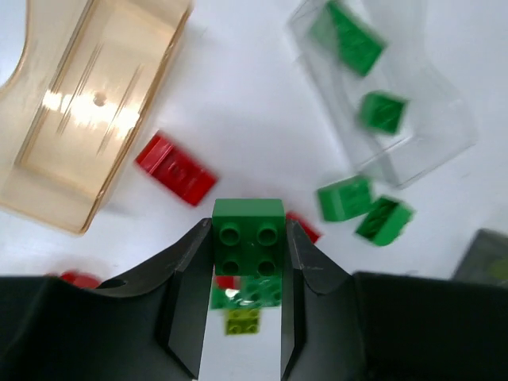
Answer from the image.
### To bring the green lego near 249,225 into the middle of the view after focusing on the green brick near 344,200, should I tell the operator to pan right or left?
[a] right
[b] left
[b] left

### To bring the camera into contact with one of the green brick near 344,200 or the green lego near 249,225, which needs more travel?
[a] the green lego
[b] the green brick
[b] the green brick

### Sweeping a sheet leftward across the whole view, which ends up covered last: the green lego near 249,225 or the green brick near 344,200?
[a] the green brick
[b] the green lego
[b] the green lego

### Does `assert z(the green brick near 344,200) <= z(the green lego near 249,225)` pass, with z the distance along the camera's optical axis?
[a] no
[b] yes
[a] no

